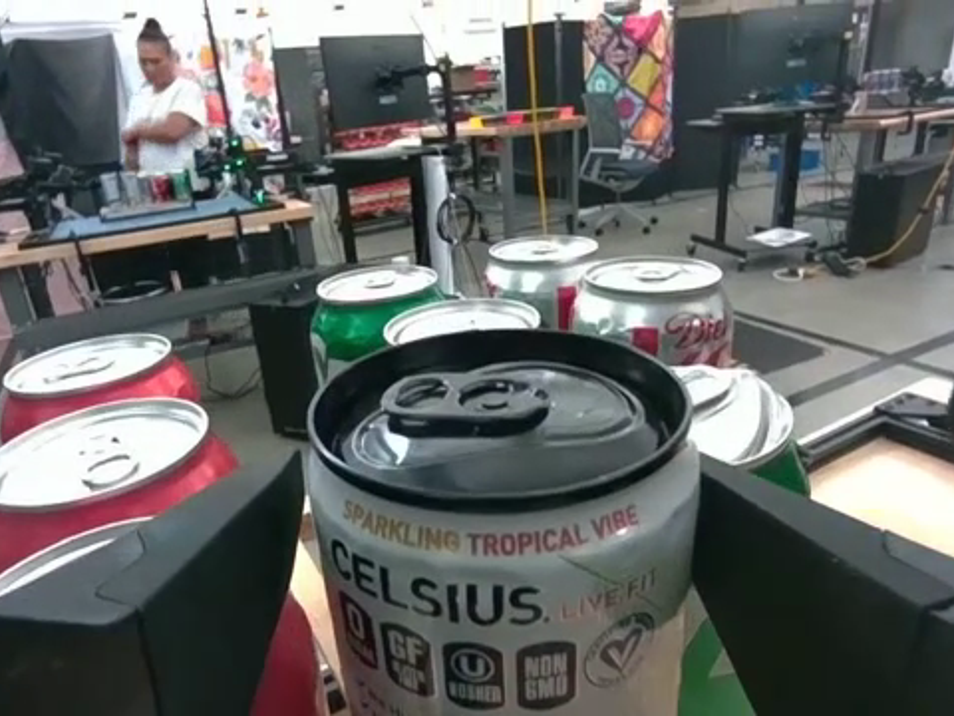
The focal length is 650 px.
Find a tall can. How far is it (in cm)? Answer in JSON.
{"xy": [501, 526], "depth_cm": 7.5}
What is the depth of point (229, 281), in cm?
273.8
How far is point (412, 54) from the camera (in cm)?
316.6
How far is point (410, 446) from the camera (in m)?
0.089
